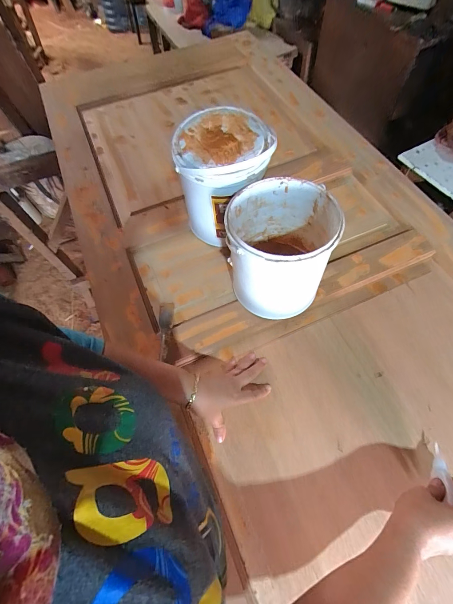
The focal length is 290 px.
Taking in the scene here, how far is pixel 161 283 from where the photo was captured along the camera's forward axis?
632mm

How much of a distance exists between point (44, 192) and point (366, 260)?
169.2cm

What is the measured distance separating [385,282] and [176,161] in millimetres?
484

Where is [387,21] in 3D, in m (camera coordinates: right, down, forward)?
(0.752, -1.310, 1.344)

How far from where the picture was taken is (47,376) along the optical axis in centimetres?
21.3

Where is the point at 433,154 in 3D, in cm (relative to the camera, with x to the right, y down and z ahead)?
(79.0, -56.4, 109.3)

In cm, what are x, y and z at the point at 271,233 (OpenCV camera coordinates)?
(9.3, -14.4, 60.0)

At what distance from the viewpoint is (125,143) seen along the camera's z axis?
83.3 cm

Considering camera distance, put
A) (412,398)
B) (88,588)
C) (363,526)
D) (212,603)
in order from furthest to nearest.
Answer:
(412,398)
(363,526)
(212,603)
(88,588)

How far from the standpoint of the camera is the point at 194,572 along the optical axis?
0.20m

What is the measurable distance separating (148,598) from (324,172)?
85.4 centimetres

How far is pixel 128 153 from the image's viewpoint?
821 millimetres

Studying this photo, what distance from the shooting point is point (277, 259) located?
0.41 m

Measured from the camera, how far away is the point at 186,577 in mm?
193

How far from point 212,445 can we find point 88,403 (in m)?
0.32

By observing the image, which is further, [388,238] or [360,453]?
[388,238]

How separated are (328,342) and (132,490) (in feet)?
1.43

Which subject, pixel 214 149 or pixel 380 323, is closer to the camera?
pixel 214 149

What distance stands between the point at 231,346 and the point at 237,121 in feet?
1.38

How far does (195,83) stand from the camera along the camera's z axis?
967 mm

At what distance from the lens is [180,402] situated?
42.6 cm

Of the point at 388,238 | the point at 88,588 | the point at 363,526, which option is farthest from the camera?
the point at 388,238

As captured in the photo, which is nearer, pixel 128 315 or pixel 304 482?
pixel 304 482
